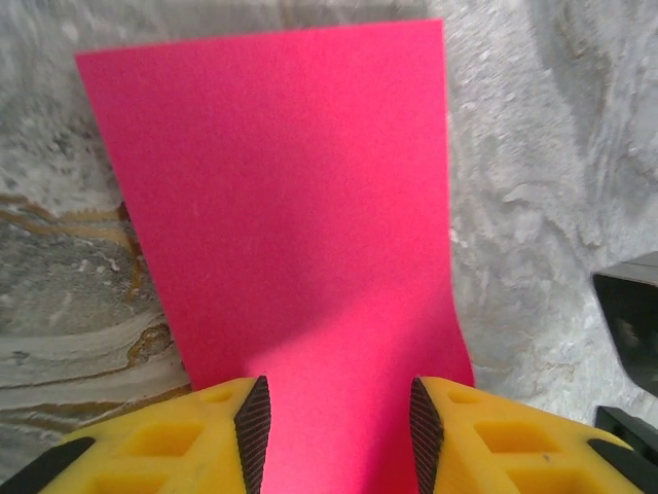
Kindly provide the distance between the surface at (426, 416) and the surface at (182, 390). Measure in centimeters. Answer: 5.5 centimeters.
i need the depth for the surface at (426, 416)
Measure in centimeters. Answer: 7.9 centimeters.
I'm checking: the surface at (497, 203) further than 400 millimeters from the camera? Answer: No.
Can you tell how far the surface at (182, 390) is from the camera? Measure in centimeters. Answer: 9.3 centimeters.
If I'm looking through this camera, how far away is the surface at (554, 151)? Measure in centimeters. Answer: 18.3 centimeters.
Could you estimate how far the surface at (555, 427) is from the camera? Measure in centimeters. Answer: 6.6 centimeters.
